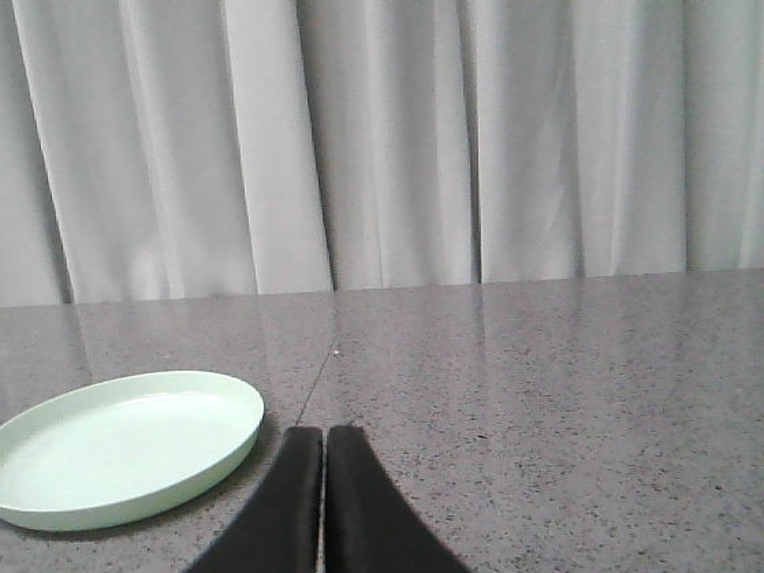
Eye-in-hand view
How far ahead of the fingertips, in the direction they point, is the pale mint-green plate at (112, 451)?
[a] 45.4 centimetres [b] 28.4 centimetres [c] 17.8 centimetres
b

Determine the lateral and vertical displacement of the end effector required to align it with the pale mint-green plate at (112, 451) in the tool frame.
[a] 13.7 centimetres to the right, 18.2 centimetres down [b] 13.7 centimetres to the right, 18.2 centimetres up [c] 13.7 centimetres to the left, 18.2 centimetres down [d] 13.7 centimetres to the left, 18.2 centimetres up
c

